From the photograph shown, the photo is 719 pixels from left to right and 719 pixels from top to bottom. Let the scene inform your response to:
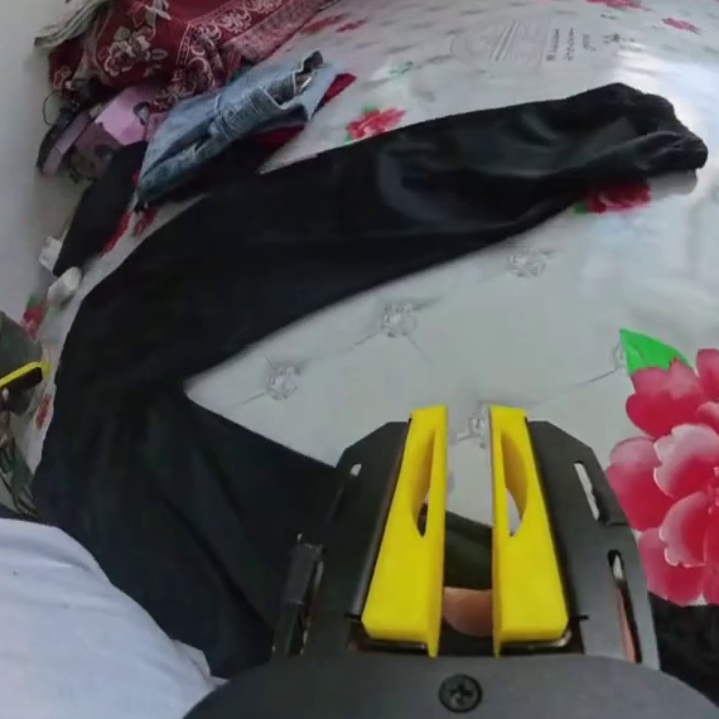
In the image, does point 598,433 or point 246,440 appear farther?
point 246,440

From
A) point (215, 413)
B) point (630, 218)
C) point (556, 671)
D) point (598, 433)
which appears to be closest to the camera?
point (556, 671)

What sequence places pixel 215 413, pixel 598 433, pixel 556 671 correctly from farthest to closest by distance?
1. pixel 215 413
2. pixel 598 433
3. pixel 556 671

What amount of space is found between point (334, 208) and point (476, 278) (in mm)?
180

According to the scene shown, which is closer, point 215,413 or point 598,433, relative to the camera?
point 598,433

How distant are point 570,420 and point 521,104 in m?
0.364

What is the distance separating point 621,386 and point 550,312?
7.6 cm

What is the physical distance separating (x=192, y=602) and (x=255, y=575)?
2.96 inches

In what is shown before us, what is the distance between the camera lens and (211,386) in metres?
0.365

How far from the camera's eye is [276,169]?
1.443 ft

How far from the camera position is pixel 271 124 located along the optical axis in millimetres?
451

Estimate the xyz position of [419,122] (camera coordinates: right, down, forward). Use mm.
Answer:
(56, -293, 388)

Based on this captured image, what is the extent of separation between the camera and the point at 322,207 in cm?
37.9

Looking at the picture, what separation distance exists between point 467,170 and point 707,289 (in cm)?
24.5

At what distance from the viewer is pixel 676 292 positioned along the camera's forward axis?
19.8cm

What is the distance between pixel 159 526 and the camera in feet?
0.988

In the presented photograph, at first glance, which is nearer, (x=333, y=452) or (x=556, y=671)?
(x=556, y=671)

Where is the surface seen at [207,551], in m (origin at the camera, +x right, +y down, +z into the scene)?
(-0.143, 0.160, 0.275)

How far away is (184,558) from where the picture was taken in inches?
10.94

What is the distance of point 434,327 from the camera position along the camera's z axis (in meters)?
0.274

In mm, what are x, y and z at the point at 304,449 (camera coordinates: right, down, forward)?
(-47, 72, 286)

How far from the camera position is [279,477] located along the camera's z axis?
28.1 centimetres

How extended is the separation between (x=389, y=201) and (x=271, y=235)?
13.7cm
